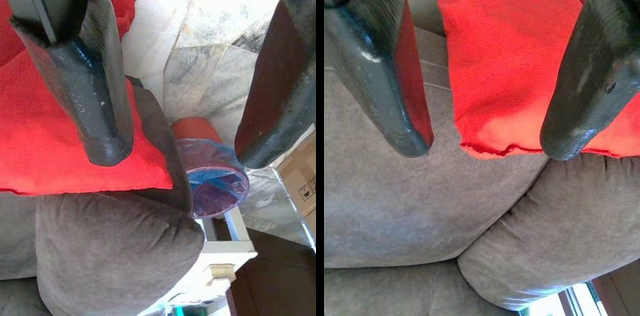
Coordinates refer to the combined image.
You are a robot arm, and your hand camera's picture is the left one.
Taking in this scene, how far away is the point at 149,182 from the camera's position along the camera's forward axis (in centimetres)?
36.1

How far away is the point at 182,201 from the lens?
1.433 feet

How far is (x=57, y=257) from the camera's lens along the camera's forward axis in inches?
15.77

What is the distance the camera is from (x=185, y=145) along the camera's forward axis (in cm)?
72.3

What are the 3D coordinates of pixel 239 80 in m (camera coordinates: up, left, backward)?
(0.241, -0.254, -0.803)

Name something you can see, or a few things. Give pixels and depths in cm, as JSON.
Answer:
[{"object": "pillow", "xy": [23, 124], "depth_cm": 29.0}]

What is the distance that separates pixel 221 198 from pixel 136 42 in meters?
0.537

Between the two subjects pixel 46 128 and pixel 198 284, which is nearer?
pixel 46 128

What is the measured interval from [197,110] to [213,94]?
0.077m

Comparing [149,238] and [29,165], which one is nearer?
[29,165]

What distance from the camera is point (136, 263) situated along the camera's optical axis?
362 millimetres

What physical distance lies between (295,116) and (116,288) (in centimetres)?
41.7

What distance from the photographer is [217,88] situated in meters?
0.820

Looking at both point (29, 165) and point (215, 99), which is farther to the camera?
point (215, 99)

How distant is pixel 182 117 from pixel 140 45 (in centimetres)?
28.4

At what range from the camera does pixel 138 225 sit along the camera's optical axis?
1.181 feet

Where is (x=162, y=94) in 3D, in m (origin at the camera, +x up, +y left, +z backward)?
(0.201, -0.014, -0.823)

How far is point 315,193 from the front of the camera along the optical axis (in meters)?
0.929
